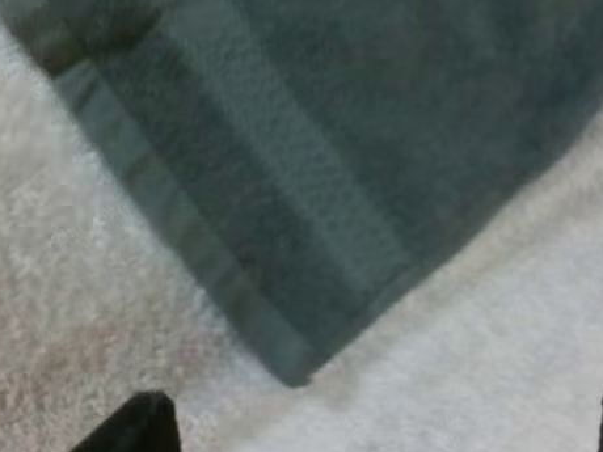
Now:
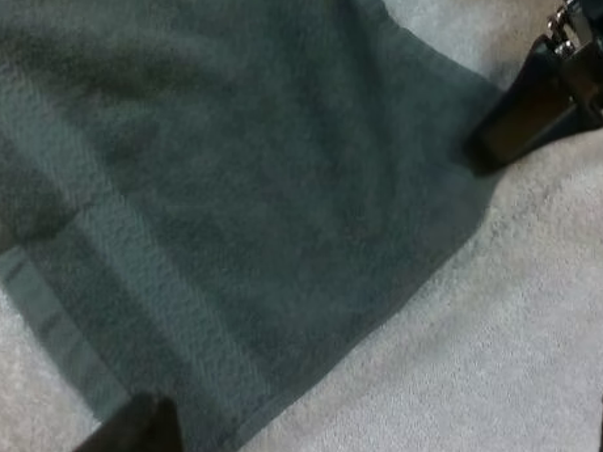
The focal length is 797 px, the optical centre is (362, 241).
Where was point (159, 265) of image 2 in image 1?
[268, 89]
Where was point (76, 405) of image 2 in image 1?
[174, 269]
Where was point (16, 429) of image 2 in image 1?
[102, 298]
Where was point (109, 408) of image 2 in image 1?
[214, 274]
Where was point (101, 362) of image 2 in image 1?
[203, 216]
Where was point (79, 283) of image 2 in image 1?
[169, 113]
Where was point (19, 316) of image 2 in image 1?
[94, 155]
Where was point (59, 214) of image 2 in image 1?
[140, 15]
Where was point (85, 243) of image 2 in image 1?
[173, 56]
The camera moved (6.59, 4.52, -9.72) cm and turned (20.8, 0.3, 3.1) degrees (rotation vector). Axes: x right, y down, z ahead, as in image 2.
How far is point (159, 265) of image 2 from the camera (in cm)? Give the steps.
Match in image 1: (268, 89)
Lens distortion: small
Without the rotation = (268, 89) rotated by (-20.8, -0.3, -3.1) degrees = (264, 387)
Parallax in y = 387 - 265 = 122 px
Pixels from centre = 387 - 241 = 146 px
Depth = (focal length · move down - pixels from centre · move ahead) / parallax = (797 · 4.52 - 146 · (-9.72)) / 122 = (3602.44 - (-1419.12)) / 122 = 5021.56 / 122 = 41.2 cm
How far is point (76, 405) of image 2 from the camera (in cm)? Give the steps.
Match in image 1: (174, 269)
Lens distortion: small
Without the rotation = (174, 269) rotated by (-20.8, -0.3, -3.1) degrees = (163, 588)
Parallax in y = 588 - 405 = 183 px
Pixels from centre = 588 - 241 = 347 px
Depth = (focal length · move down - pixels from centre · move ahead) / parallax = (797 · 4.52 - 347 · (-9.72)) / 183 = (3602.44 - (-3372.84)) / 183 = 6975.28 / 183 = 38.1 cm
